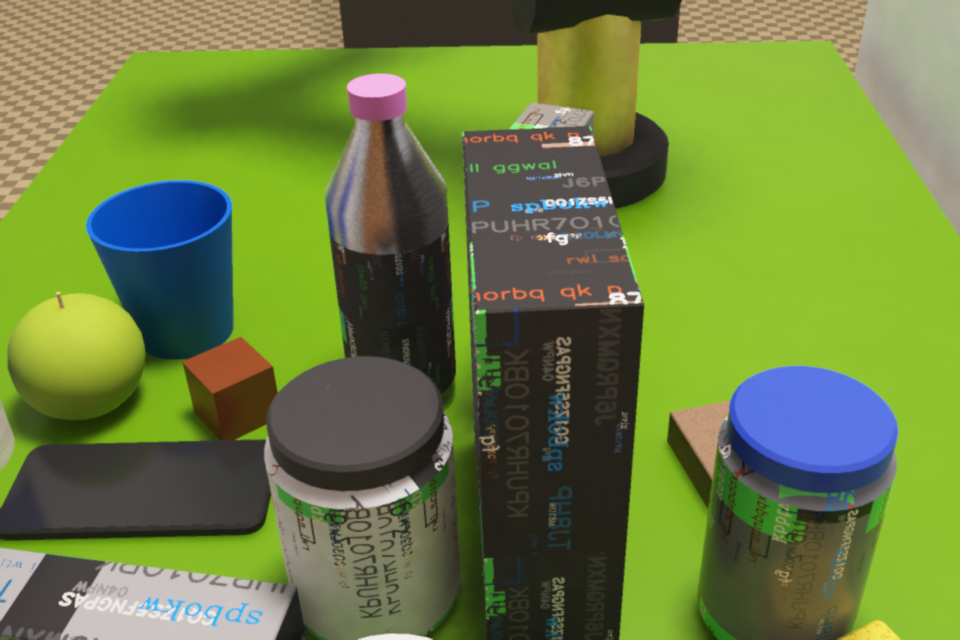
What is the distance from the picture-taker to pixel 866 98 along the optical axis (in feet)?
3.296

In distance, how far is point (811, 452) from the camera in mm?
427

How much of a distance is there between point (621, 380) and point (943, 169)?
0.633 m

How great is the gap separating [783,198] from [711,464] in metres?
0.352

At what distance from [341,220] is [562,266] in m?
0.193

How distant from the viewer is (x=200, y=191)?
2.317 ft

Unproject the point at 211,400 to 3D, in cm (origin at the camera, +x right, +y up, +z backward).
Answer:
(-15.5, -4.6, -61.5)

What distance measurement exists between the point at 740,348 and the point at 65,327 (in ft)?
1.365

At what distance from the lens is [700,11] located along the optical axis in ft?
10.986

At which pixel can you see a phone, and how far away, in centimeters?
(138, 490), 58.9 centimeters

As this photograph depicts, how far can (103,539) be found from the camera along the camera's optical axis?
0.571 metres

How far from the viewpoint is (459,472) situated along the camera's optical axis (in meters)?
0.606

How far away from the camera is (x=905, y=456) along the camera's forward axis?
0.607 m

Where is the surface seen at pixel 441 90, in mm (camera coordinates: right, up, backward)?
(-38, 226, -1048)

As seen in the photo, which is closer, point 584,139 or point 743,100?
point 584,139

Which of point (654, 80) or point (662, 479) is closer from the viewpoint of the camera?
point (662, 479)

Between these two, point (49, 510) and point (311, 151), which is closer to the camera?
point (49, 510)

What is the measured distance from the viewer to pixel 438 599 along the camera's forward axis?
0.502 metres

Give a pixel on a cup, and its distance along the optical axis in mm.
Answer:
(171, 277), 653 mm
